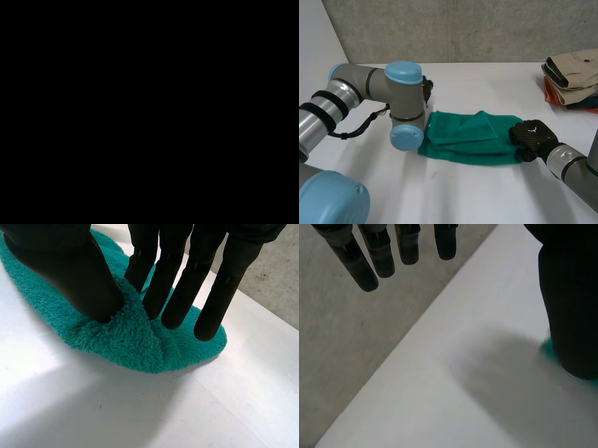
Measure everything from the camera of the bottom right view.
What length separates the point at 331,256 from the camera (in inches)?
18.38

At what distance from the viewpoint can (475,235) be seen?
0.578 m

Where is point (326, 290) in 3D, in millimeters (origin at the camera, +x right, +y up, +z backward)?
(-259, 97, -482)

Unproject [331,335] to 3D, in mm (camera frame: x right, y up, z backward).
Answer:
(-265, 2, -512)

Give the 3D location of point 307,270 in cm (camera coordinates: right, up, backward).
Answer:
(-28.4, 13.2, -45.8)

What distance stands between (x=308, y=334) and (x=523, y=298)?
1.477ft

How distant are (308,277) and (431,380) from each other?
1.105ft

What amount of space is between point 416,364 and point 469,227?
0.371m

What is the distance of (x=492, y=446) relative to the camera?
21.7 centimetres

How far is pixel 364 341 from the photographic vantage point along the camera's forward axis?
54.8 centimetres

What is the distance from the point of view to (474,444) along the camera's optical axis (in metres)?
0.229

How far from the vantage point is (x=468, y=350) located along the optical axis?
0.332 meters

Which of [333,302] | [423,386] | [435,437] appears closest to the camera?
[435,437]

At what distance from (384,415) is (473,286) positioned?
0.972 ft

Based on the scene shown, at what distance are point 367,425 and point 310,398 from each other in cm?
21.1

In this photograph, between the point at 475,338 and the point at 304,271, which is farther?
the point at 304,271

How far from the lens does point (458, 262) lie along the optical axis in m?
0.582

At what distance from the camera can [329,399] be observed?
1.822 feet

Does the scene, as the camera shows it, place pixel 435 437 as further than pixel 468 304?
No

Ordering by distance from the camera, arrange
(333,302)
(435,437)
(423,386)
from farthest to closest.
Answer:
(333,302) → (423,386) → (435,437)

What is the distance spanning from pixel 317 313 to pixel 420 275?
0.807 feet

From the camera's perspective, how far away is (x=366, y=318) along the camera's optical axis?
534 millimetres

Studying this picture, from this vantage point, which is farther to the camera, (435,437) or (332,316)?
(332,316)
